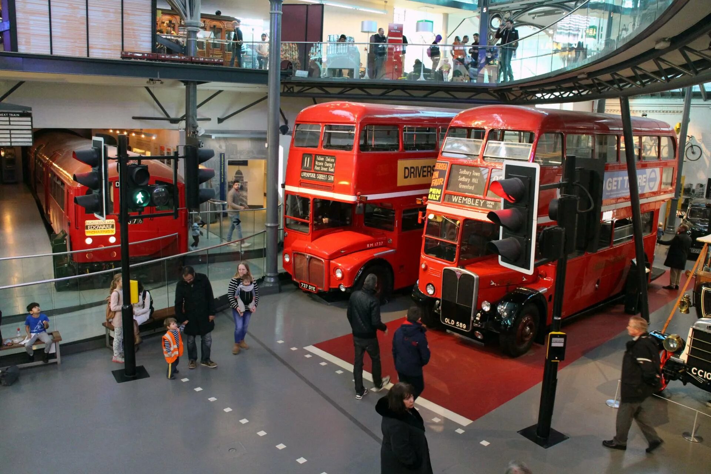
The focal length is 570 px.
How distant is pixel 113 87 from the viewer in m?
17.3

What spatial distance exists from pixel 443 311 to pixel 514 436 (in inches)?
126

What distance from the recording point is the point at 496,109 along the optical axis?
34.5ft

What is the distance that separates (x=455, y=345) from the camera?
10.6 meters

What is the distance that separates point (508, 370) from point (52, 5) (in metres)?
14.1

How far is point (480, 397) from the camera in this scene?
859cm

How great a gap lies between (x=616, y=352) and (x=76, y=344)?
9.57 metres

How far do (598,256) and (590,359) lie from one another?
2.52 meters

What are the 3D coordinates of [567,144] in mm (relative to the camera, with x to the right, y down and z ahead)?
(3919, -1698, 10508)

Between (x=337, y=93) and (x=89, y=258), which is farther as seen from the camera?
(x=337, y=93)

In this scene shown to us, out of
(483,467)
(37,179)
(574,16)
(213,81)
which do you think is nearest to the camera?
(483,467)

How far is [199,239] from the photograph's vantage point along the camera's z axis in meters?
16.2

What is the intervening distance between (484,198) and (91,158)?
633 cm

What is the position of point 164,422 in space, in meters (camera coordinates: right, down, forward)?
(-2.55, 2.48, 7.61)

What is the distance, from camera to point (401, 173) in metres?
13.0

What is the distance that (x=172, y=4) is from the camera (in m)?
17.3

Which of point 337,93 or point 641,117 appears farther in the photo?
point 337,93

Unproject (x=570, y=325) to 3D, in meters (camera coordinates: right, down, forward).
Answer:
(4.44, 1.83, 11.77)

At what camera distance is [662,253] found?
1830cm

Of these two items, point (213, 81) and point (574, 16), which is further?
point (213, 81)

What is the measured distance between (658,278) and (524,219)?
1114 centimetres

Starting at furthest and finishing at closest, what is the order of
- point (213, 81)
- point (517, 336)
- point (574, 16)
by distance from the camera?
point (213, 81) > point (574, 16) > point (517, 336)

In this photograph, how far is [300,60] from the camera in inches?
710
